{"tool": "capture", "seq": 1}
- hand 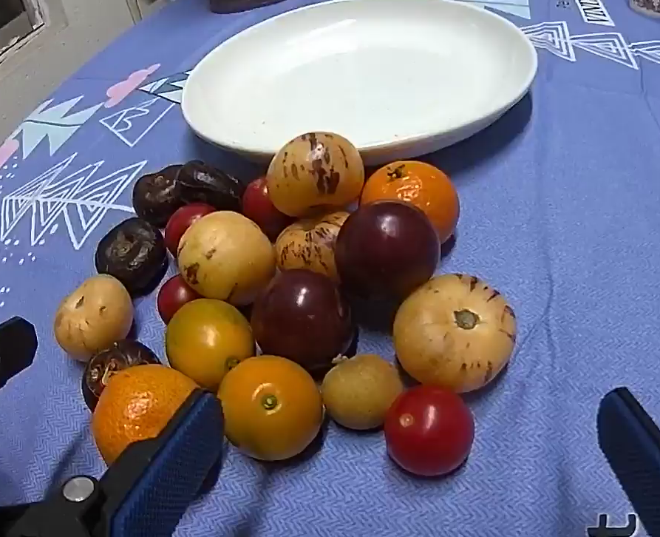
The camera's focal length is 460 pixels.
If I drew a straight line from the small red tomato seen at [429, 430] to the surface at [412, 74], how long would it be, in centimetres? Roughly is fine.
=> ~27 cm
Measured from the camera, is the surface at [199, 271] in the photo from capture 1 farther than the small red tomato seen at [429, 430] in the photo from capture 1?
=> yep
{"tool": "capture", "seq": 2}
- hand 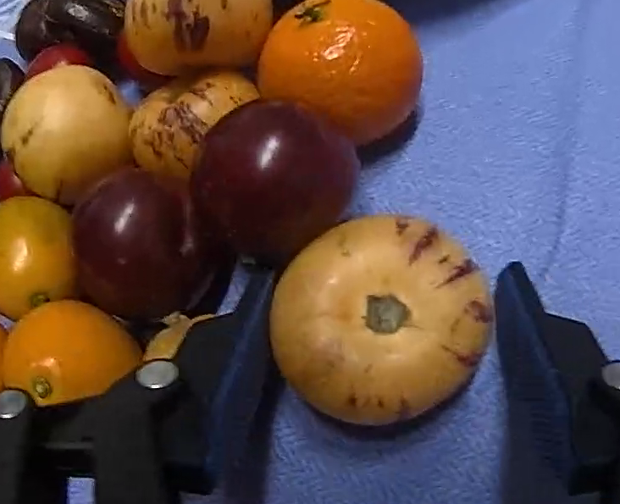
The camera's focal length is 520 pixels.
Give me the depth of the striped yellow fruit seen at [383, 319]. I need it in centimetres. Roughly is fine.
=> ~10 cm
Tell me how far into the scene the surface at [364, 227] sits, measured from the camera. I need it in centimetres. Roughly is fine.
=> ~11 cm
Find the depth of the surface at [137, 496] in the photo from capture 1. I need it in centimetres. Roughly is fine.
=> ~7 cm
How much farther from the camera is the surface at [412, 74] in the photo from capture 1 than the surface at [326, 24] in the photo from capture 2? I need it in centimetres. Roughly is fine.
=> 19 cm
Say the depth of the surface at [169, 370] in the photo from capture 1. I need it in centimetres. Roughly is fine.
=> ~16 cm
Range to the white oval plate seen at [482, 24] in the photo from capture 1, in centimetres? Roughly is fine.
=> ~32 cm
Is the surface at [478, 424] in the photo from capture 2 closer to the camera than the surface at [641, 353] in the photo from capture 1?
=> yep
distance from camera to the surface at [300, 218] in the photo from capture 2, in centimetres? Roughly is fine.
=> ~11 cm
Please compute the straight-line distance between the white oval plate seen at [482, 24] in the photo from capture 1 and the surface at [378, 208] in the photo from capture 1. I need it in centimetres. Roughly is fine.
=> ~26 cm
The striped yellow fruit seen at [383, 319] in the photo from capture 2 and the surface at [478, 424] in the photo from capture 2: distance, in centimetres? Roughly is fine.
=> ~4 cm
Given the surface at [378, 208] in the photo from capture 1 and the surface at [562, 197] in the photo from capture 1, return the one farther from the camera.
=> the surface at [562, 197] in the photo from capture 1
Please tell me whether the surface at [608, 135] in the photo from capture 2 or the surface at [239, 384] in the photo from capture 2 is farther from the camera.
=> the surface at [608, 135] in the photo from capture 2
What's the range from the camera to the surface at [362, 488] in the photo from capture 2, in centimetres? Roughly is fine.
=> ~11 cm
